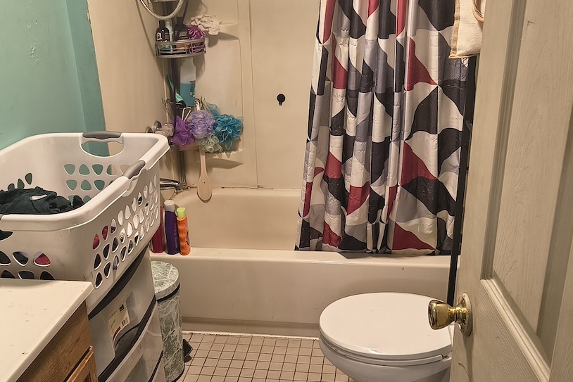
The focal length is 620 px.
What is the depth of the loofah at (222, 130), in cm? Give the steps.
Edges: (214, 104), (224, 151)
Real size ≈ 22.6 cm
Size in the image = √((224 - 214)² + (151 - 104)²) = 48 px
Depth = focal length · real size / size in the image = 620 · 22.6 / 48 = 291.9 cm
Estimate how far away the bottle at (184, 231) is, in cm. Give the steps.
Edges: (180, 206), (185, 255)
Real size ≈ 19.3 cm
Size in the image = √((185 - 180)² + (255 - 206)²) = 49 px
Depth = focal length · real size / size in the image = 620 · 19.3 / 49 = 244.2 cm
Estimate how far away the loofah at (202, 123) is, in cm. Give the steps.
Edges: (200, 109), (200, 140)
Real size ≈ 14.3 cm
Size in the image = 140 - 109 = 31 px
Depth = focal length · real size / size in the image = 620 · 14.3 / 31 = 286.0 cm
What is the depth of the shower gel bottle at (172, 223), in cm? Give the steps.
Edges: (168, 199), (172, 254)
Real size ≈ 21.8 cm
Size in the image = √((172 - 168)² + (254 - 199)²) = 55 px
Depth = focal length · real size / size in the image = 620 · 21.8 / 55 = 245.7 cm
